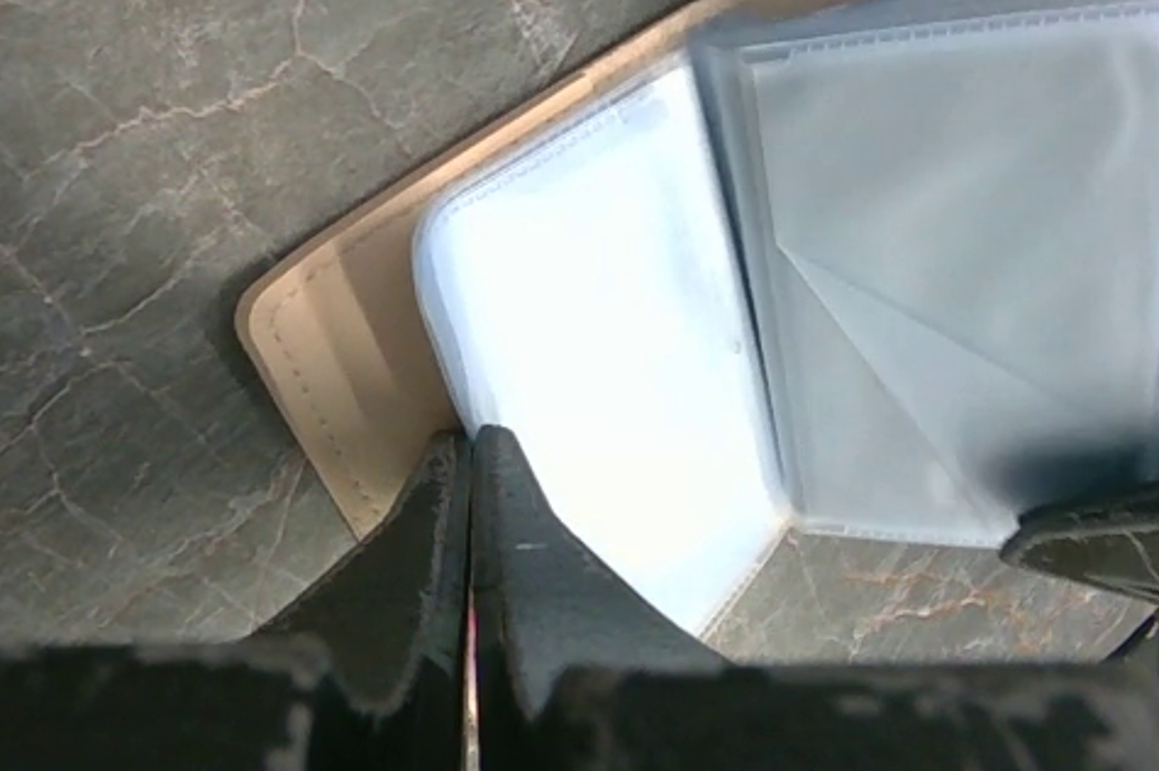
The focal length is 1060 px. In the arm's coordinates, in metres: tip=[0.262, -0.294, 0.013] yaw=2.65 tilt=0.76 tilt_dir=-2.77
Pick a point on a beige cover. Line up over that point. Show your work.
Beige cover: pixel (328, 315)
Going straight down, the gripper lands at: (451, 435)
Gap right in the image ≈ -0.019 m
Gap up in the image ≈ 0.023 m
Image right, in the arm's axes = (cos(yaw), sin(yaw)) = (cos(2.65), sin(2.65)) = (-0.882, 0.472)
Image up, in the arm's axes = (-sin(yaw), cos(yaw)) = (-0.472, -0.882)
Move = gap right * image right + gap up * image up = -0.019 * (-0.882, 0.472) + 0.023 * (-0.472, -0.882) = (0.006, -0.029) m
Target = tip + move = (0.262, -0.294) + (0.006, -0.029) = (0.268, -0.323) m
Length of the move = sqrt(0.006^2 + (-0.029)^2) = 0.030 m
Lined up to begin with (within 0.02 m)? 0.030 >= 0.02, so no
